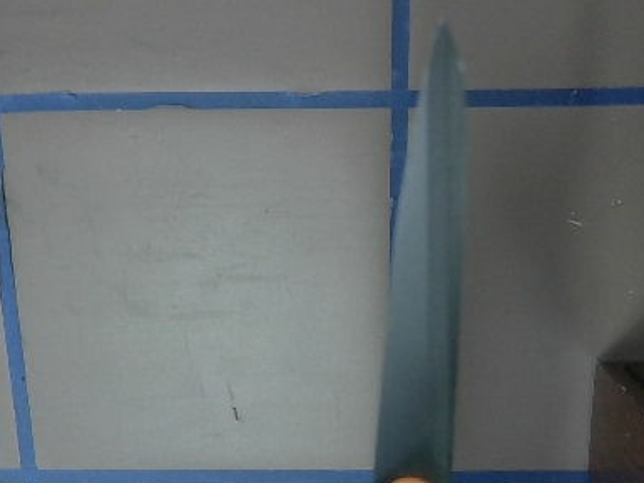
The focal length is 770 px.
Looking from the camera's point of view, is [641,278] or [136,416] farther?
[136,416]

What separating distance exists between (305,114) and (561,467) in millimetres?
275

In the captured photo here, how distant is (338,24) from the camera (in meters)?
0.450

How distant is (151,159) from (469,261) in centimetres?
20.0

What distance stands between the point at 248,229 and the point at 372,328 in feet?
0.319

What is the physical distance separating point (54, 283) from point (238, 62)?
6.98 inches

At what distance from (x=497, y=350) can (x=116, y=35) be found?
0.964 feet

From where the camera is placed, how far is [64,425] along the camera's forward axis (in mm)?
502

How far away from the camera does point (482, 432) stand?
484 mm

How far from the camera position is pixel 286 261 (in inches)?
18.68

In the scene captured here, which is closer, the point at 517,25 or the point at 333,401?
the point at 517,25

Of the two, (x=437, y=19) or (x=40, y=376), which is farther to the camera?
(x=40, y=376)

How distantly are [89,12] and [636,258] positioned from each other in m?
0.351

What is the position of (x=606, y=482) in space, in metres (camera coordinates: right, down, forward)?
(0.170, 0.144, 0.447)

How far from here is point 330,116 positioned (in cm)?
45.9

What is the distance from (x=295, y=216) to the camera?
470 millimetres

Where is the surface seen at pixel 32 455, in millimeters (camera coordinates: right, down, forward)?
(-190, 141, 507)

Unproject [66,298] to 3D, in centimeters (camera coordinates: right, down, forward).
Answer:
(-15.9, 3.6, 48.8)

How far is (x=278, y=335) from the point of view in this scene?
1.583 ft

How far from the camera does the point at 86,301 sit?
48.7 cm

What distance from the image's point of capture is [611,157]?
1.483 feet
